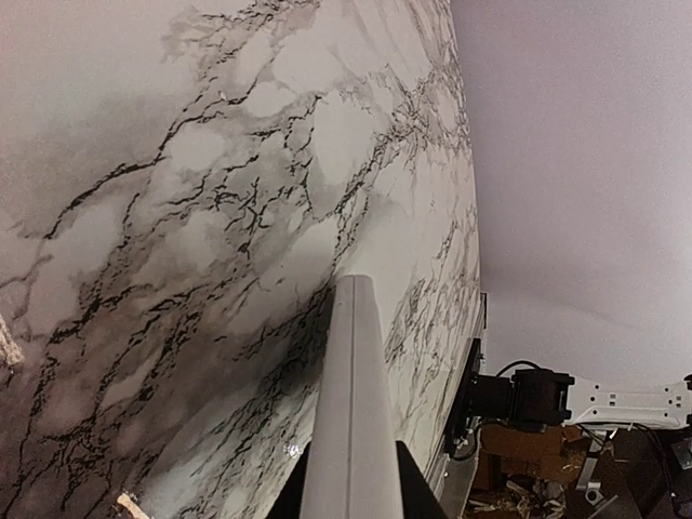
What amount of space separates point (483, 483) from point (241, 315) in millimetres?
3454

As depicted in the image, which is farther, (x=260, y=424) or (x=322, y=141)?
(x=322, y=141)

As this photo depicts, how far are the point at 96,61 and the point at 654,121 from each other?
0.62m

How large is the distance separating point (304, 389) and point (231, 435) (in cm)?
4.3

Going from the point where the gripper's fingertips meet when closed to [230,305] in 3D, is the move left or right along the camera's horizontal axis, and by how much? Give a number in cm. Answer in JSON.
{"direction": "left", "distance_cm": 3.9}

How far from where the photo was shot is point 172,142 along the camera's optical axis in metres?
0.09

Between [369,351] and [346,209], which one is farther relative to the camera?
[346,209]

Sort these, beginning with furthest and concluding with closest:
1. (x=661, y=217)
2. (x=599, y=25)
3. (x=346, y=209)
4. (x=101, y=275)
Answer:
(x=661, y=217), (x=599, y=25), (x=346, y=209), (x=101, y=275)

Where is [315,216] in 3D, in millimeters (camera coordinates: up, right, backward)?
(21, -15, -149)

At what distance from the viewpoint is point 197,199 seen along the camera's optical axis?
0.313 ft

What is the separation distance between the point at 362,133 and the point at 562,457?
124.15 inches

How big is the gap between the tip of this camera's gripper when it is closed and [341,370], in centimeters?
3.0

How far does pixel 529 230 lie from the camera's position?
55.2 cm

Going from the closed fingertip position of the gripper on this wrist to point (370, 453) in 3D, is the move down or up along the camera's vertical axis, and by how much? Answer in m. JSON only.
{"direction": "up", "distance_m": 0.020}

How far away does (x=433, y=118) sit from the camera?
0.31m

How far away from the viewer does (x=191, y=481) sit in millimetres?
91

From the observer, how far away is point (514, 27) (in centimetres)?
41.7

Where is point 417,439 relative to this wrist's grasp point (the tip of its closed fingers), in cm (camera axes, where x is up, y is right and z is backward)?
(-10.3, 5.8, -21.1)

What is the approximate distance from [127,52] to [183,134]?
2.8 centimetres

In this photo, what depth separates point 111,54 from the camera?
6.5cm

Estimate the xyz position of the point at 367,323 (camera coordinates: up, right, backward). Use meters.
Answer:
(-0.017, 0.004, -0.110)

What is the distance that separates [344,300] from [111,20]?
4.45 inches

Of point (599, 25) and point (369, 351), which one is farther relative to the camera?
point (599, 25)

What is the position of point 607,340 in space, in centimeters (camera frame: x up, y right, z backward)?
(-13.8, 48.2, -56.8)

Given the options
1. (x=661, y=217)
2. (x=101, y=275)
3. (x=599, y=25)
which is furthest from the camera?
(x=661, y=217)

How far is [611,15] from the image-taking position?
1.133 feet

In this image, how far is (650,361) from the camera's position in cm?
54.0
